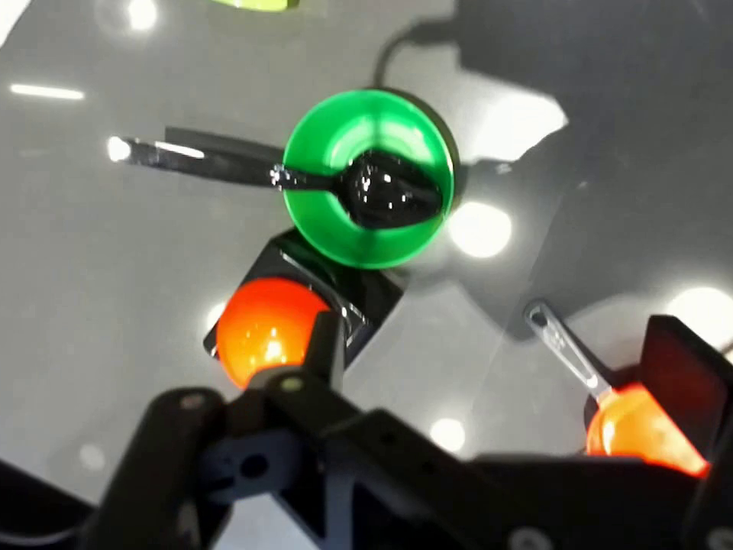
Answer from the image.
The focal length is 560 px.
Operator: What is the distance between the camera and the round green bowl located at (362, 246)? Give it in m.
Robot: Close to 0.427 metres.
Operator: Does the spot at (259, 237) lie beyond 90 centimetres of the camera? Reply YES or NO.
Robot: NO
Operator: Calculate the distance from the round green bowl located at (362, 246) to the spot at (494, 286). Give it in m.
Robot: 0.107 metres
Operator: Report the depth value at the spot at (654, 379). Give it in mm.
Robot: Roughly 151 millimetres.
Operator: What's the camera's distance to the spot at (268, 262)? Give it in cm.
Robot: About 40.9 centimetres.
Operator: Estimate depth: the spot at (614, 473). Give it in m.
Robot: 0.091 metres or so.
